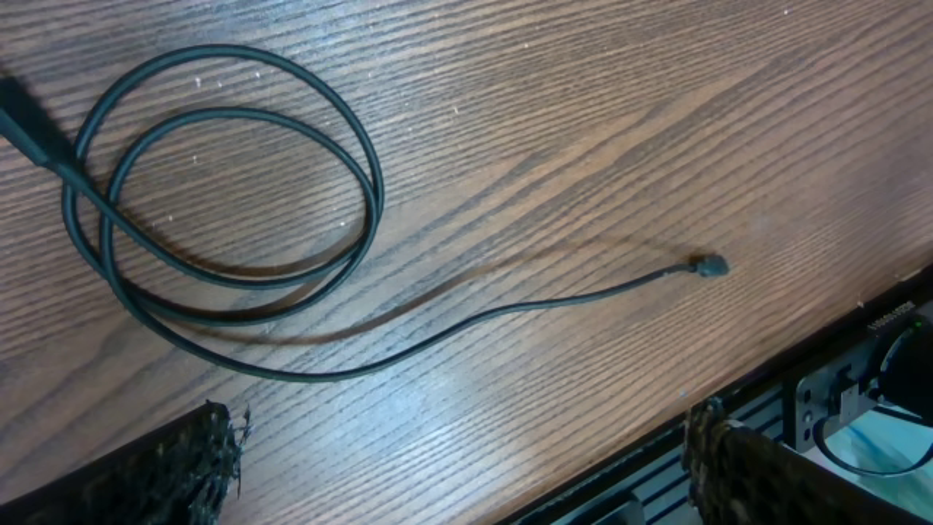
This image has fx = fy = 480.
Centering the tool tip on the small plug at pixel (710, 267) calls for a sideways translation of 144 mm to the right.
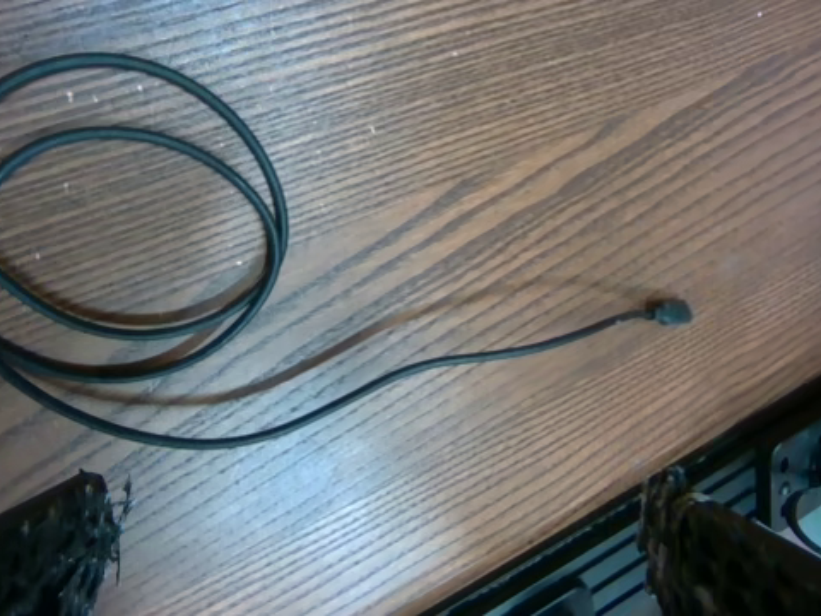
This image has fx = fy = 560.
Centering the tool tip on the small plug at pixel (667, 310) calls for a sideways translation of 142 mm to the right.
